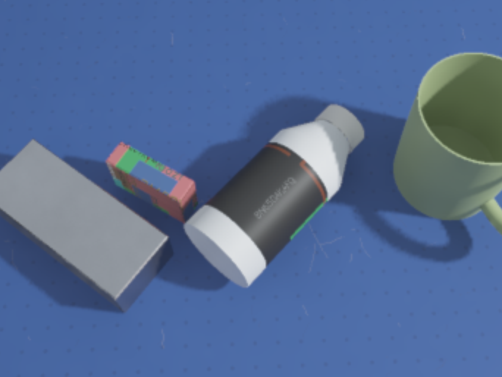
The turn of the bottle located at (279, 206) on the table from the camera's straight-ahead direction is 43 degrees.
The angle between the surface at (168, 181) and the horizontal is 0 degrees.
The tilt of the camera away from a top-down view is 24 degrees.
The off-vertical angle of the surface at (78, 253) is 90 degrees.
